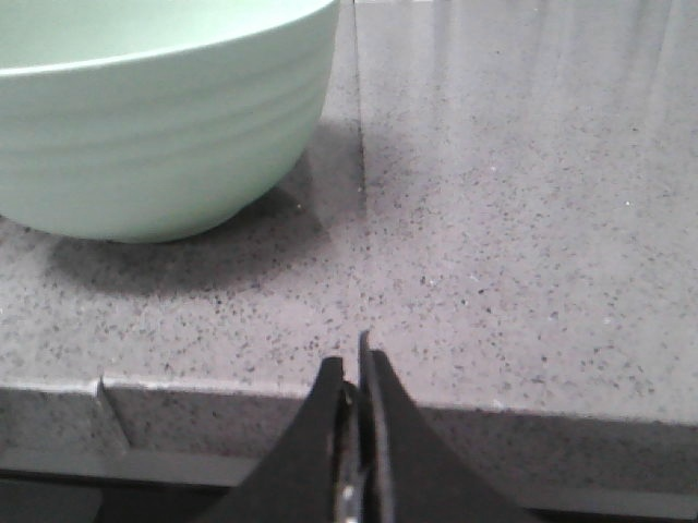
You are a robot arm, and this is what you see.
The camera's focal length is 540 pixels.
Depth check: which is nearer the camera, the point at (93, 25) or the point at (116, 386)?

the point at (116, 386)

From the camera, how far is the point at (434, 288)?

21.9 centimetres

distance from camera to the point at (228, 326)?

20.7 centimetres

The point at (410, 147) and the point at (504, 369): which is further from the camera?

the point at (410, 147)

